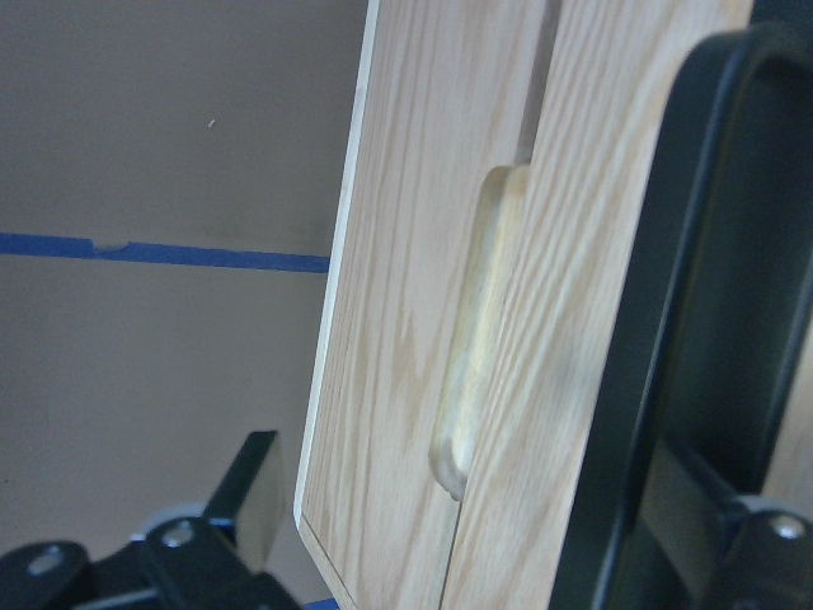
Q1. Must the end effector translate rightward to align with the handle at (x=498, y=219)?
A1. Yes.

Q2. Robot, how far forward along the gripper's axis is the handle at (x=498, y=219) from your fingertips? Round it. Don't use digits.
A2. Seven centimetres.

